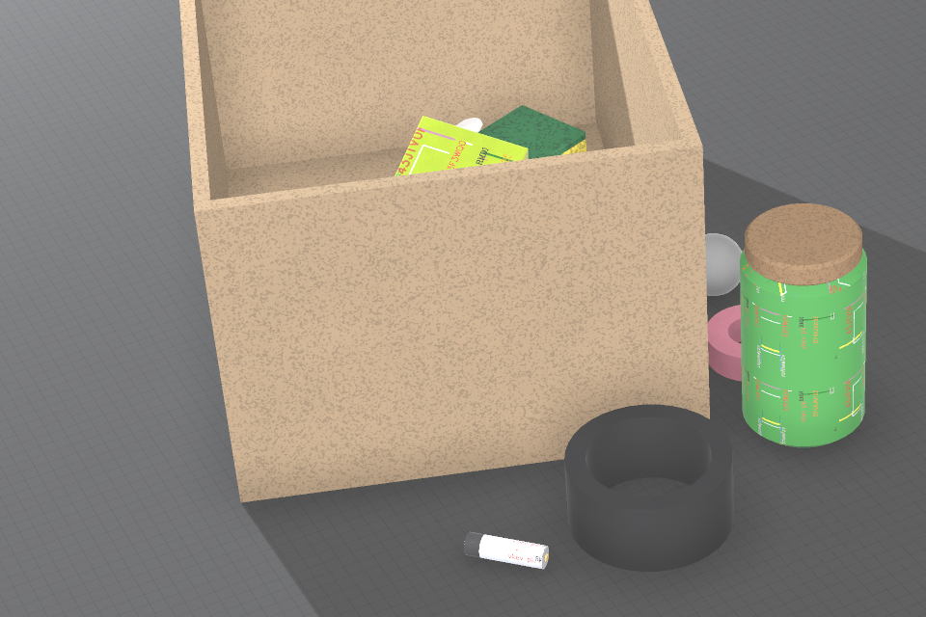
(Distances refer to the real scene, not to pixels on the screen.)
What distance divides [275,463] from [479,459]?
0.13 metres

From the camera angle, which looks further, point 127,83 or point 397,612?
point 127,83

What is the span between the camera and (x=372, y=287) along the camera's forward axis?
1.59 m

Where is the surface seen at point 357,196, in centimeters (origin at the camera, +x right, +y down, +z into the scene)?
(-6.2, -6.6, 154.7)

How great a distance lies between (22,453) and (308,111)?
0.38m

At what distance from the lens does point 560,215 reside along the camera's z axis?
1572mm

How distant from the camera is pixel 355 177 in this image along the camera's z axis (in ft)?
6.43

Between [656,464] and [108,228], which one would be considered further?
[108,228]

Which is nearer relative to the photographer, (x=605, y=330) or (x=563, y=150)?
(x=605, y=330)

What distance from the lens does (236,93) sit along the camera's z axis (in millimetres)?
1947

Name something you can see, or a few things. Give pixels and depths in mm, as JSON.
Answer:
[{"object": "battery", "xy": [506, 549], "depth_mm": 1593}]

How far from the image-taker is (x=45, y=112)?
2.08 metres

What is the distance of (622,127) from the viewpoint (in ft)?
6.04

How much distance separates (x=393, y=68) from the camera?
1.95m

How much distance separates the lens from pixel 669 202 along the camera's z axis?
1577mm

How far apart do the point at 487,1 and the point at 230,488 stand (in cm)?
45.0

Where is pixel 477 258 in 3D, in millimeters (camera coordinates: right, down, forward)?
(9, -30, 1583)

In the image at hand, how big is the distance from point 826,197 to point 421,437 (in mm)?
409
